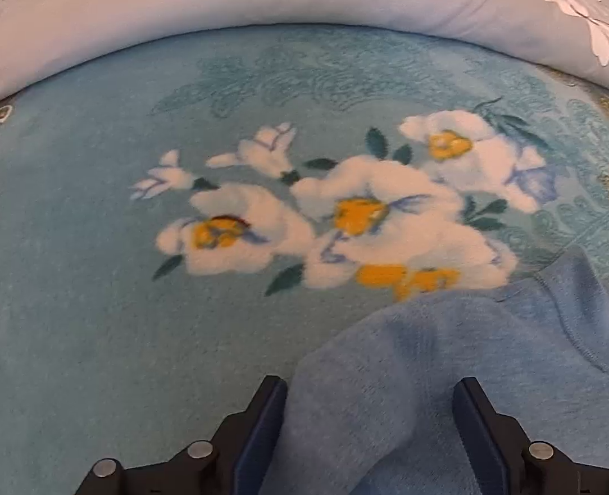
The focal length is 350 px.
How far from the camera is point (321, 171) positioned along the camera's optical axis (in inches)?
6.65

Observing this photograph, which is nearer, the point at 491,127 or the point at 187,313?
the point at 187,313

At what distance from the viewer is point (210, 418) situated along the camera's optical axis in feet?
0.38

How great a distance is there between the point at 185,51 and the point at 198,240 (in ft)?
0.55

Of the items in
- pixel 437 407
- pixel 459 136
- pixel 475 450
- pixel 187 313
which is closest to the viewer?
pixel 475 450

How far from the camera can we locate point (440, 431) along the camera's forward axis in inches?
4.11

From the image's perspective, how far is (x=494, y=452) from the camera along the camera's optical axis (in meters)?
0.06

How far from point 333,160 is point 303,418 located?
0.401ft

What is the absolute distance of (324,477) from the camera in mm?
89

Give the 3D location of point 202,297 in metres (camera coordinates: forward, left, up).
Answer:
(0.137, 0.042, -0.019)

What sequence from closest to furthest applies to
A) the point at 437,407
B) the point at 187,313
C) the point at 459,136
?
the point at 437,407, the point at 187,313, the point at 459,136

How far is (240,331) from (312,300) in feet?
0.10

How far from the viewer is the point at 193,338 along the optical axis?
0.423 ft

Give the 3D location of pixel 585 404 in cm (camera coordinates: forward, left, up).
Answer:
(10.5, -12.5, -6.9)

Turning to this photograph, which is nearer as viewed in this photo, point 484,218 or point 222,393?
point 222,393

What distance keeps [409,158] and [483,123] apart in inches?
2.69

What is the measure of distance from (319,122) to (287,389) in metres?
0.14

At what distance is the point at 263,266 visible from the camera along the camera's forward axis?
145 mm

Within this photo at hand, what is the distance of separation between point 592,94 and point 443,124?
0.24 metres

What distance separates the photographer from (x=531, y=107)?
0.21 meters

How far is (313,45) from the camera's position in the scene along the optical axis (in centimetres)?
22.3

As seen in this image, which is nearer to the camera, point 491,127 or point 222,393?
point 222,393

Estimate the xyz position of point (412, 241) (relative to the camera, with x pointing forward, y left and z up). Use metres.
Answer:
(0.152, -0.049, 0.003)
